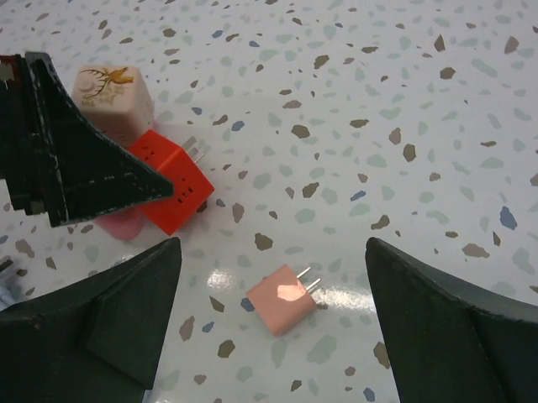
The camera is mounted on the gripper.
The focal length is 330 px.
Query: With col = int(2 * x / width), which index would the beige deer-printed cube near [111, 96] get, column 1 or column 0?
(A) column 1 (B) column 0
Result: B
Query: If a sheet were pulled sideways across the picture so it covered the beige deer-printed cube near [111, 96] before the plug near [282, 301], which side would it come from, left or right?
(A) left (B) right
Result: A
